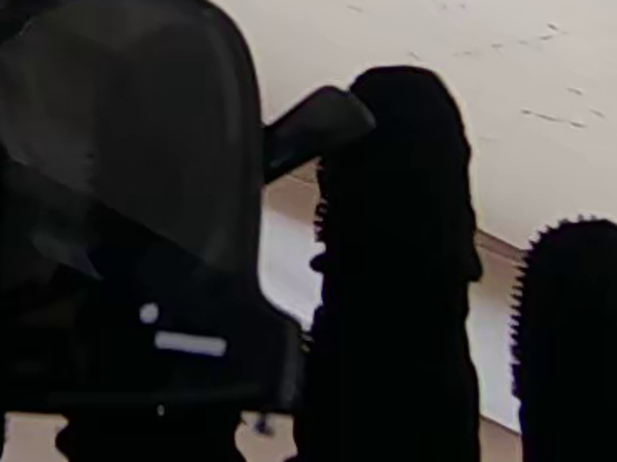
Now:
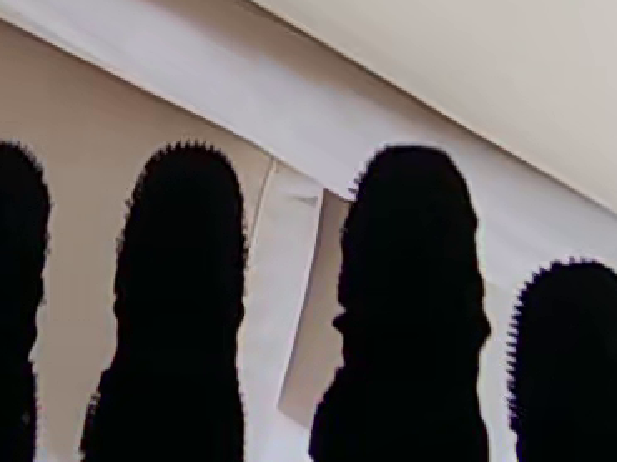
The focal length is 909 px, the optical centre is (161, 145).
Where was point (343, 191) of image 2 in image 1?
out of view
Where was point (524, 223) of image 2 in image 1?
out of view
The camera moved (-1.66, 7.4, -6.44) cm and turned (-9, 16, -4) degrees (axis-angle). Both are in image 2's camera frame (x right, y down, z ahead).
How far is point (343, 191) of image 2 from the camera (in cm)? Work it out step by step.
In image 1: out of view, so can't triangulate
Estimated depth: about 49.8 cm
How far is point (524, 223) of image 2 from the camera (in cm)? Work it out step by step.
In image 1: out of view, so can't triangulate
Estimated depth: about 49.7 cm
